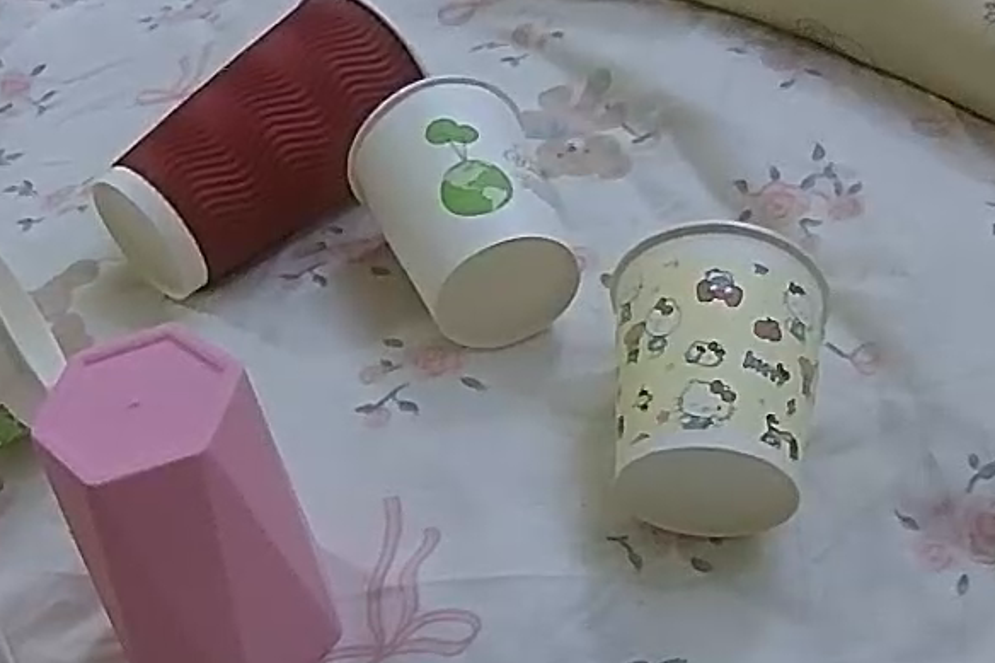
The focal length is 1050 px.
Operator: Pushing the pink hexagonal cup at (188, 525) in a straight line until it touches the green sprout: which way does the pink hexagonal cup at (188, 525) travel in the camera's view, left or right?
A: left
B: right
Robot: B
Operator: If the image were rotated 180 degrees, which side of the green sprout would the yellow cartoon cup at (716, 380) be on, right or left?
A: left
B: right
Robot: A
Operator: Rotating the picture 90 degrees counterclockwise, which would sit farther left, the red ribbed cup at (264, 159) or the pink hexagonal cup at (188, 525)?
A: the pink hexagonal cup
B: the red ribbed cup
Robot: B
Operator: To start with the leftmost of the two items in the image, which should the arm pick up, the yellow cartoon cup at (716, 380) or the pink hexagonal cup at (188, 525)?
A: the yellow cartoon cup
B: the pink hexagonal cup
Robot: B
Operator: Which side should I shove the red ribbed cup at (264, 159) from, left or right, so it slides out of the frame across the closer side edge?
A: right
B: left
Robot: A
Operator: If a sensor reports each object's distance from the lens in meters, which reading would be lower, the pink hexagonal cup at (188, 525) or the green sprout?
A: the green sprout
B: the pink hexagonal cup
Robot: B
